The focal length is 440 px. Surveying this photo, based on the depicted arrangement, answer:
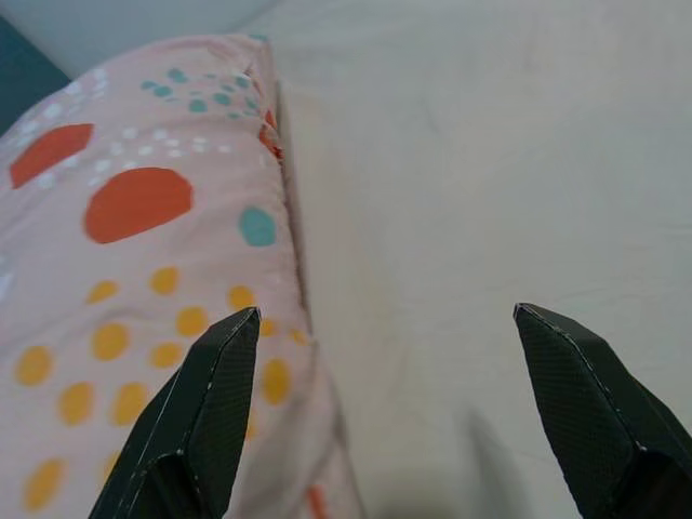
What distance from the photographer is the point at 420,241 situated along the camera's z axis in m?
0.275

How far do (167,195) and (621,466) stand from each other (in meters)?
0.251

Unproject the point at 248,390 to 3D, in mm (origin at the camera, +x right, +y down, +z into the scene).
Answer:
(-23, 32, 101)

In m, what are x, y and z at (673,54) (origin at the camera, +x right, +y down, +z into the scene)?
(0.210, -0.128, 0.280)

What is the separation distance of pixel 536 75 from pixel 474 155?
93 mm

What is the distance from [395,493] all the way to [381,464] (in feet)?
0.044

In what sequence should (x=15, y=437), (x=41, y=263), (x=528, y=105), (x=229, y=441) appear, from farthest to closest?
1. (x=528, y=105)
2. (x=41, y=263)
3. (x=15, y=437)
4. (x=229, y=441)

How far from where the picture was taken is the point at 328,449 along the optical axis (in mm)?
200

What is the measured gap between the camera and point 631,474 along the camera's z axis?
0.223 ft

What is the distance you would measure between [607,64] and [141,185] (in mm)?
322

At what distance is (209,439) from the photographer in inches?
2.97

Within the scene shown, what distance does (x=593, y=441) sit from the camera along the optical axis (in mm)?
77

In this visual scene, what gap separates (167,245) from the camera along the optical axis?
9.05 inches

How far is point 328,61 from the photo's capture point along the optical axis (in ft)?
1.856

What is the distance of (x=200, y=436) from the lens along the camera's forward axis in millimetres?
72

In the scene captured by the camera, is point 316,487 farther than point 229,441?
Yes

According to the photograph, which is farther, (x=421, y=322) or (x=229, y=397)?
(x=421, y=322)

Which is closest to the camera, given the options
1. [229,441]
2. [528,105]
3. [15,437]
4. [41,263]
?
[229,441]

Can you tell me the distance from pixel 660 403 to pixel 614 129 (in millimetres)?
239

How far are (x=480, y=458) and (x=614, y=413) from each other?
120 mm

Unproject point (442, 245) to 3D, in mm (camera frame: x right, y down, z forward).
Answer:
(58, -5, 265)

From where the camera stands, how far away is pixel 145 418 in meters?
0.073

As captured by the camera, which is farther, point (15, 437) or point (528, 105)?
point (528, 105)
